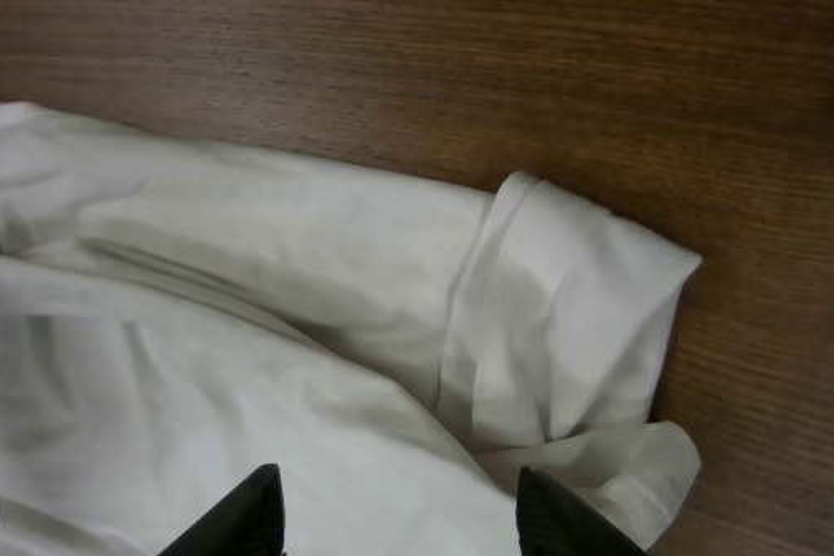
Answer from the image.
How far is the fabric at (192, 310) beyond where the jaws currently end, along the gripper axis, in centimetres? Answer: Estimated 15.3 centimetres.
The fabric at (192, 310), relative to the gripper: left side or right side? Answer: I'd say left.
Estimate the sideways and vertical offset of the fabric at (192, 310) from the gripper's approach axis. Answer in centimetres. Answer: It's 10.4 centimetres to the left and 4.0 centimetres down in the gripper's frame.
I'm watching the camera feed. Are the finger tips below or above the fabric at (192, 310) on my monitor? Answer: In the photo, the finger tips are below the fabric at (192, 310).
